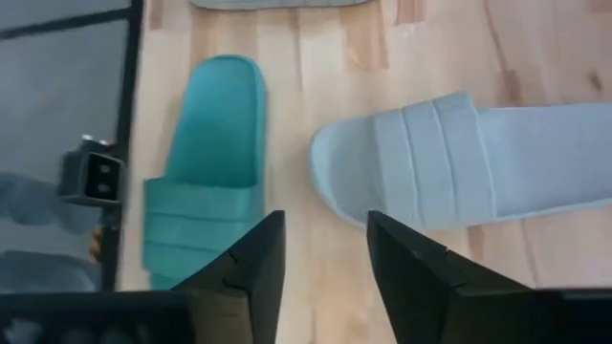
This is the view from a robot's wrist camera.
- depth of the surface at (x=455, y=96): 0.227 meters
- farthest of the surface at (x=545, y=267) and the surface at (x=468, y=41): The surface at (x=468, y=41)
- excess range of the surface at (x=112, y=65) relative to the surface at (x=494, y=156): 0.112 meters
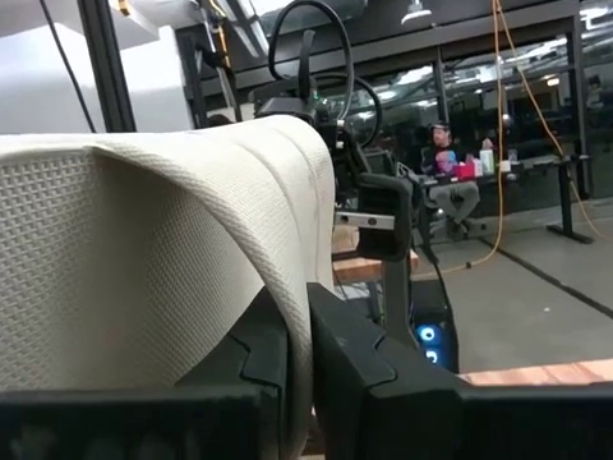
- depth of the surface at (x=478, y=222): 4.773 meters
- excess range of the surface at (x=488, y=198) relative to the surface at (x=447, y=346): 2.747 meters
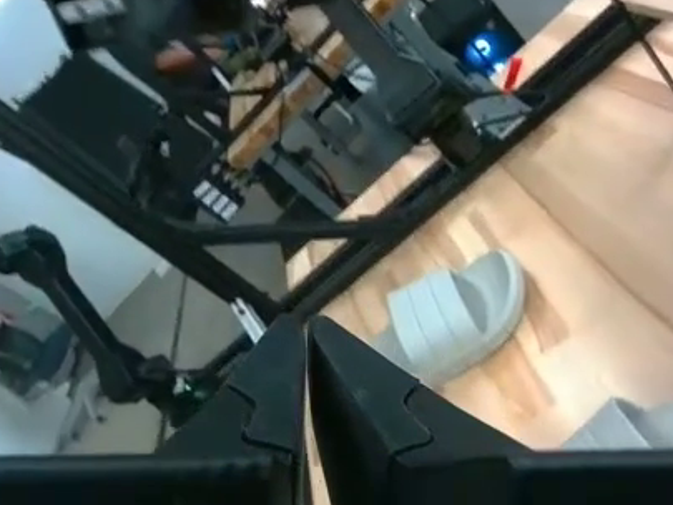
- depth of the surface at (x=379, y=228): 0.750 meters
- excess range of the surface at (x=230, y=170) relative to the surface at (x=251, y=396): 1.840 meters
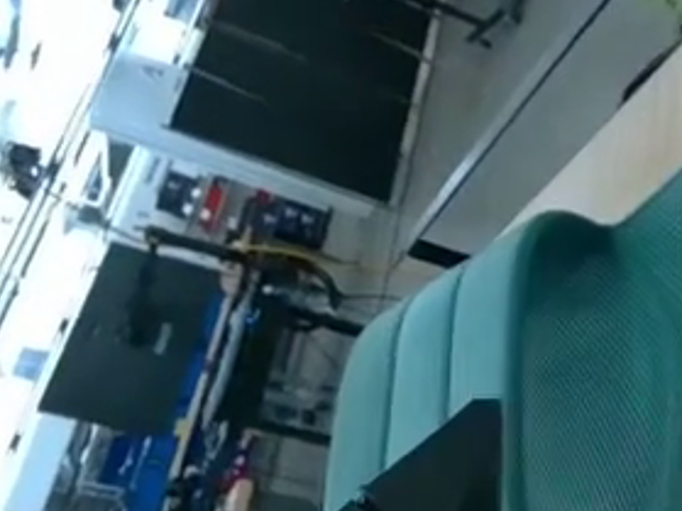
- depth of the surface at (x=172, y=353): 3.033 meters
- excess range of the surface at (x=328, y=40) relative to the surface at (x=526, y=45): 1.280 meters
